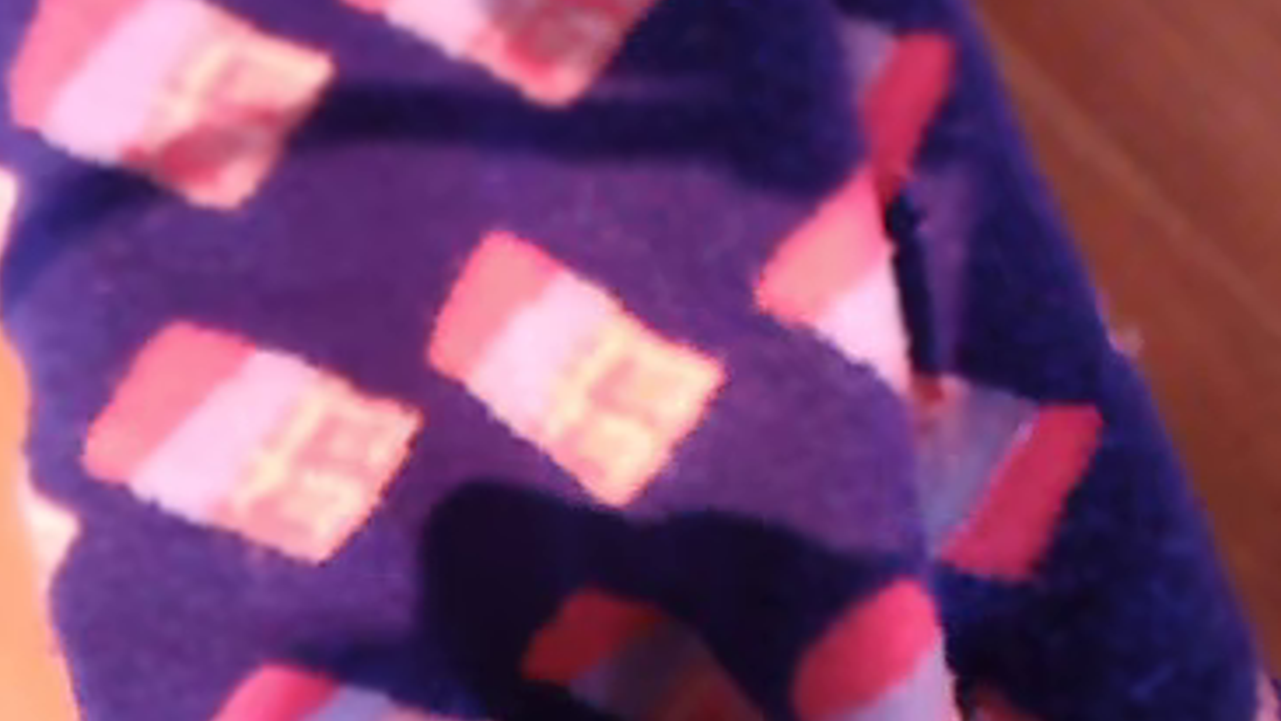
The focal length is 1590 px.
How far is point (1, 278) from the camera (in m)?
0.129
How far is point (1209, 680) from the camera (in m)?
0.112
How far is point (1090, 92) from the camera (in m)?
0.137
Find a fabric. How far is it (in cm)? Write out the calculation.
Position in the image: (537, 288)
Edges: (33, 485), (1055, 215)
Apparent size = √((1055 − 33)² + (485 − 215)²) = 1057 px
True size ≈ 8.2 cm
Distance = focal length × true size ÷ apparent size = 1590 × 8.2 ÷ 1057 = 12.3 cm
